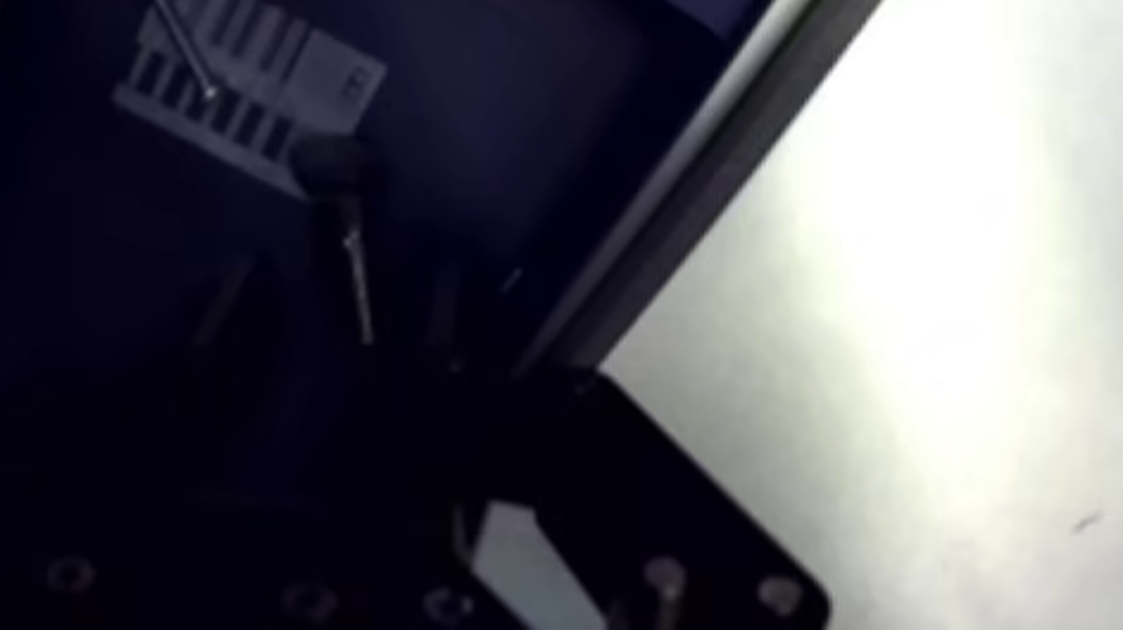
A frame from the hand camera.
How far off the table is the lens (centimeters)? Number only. 17.5
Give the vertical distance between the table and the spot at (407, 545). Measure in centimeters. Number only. 10.8
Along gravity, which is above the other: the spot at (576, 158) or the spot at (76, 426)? spot at (76, 426)
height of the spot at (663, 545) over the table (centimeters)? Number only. 10.5
